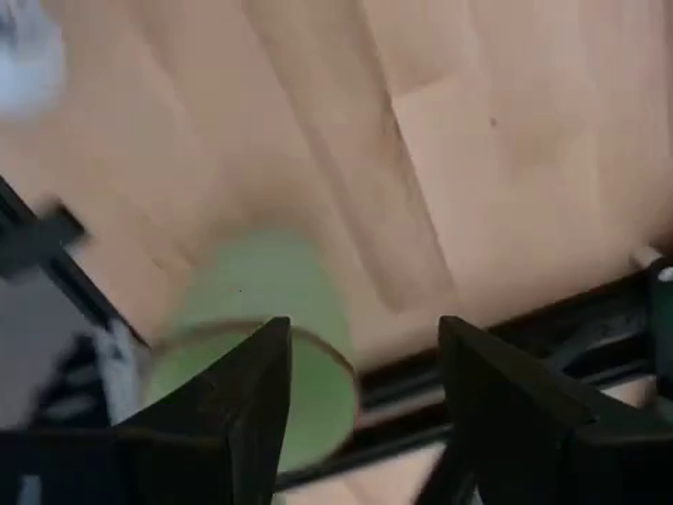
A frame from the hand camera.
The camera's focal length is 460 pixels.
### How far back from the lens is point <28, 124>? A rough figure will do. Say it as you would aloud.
eight inches

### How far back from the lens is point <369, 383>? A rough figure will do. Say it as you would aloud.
twelve inches

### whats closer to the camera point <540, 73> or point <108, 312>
point <540, 73>

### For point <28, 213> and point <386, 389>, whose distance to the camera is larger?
point <386, 389>

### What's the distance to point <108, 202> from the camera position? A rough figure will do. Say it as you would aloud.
nine inches

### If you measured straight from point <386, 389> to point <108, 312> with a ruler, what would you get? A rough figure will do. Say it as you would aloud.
seven inches

